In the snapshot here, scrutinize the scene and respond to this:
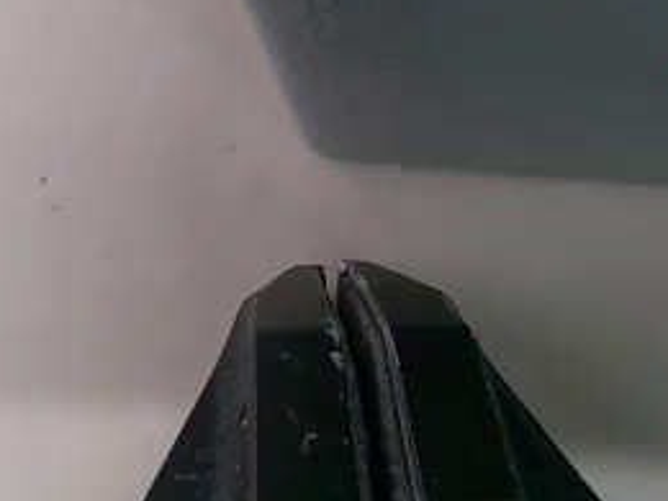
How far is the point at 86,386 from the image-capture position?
10.1 cm

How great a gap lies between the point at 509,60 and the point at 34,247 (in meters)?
0.056

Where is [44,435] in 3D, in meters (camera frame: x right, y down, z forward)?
(-0.029, 0.018, 0.100)

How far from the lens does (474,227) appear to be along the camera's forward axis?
10.2 cm

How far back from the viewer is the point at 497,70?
0.256 ft

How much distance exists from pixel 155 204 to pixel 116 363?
0.017m

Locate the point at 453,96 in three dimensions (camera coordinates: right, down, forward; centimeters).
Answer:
(1.0, -1.3, 8.3)

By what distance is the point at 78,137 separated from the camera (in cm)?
10.9

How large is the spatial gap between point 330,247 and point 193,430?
3.6 cm

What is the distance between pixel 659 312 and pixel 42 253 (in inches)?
2.43

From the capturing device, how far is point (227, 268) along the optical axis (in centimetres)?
10.4

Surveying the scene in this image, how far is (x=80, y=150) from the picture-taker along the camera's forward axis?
108 millimetres

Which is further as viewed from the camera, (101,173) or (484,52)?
(101,173)

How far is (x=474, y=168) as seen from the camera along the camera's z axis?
3.96 inches

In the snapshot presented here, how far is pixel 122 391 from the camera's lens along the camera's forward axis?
0.330 ft

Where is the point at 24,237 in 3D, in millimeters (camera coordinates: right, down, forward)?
(-33, -1, 106)

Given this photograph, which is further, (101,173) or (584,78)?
(101,173)

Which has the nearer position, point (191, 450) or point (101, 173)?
point (191, 450)

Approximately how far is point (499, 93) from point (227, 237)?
1.38 inches

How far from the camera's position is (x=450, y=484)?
0.214 feet
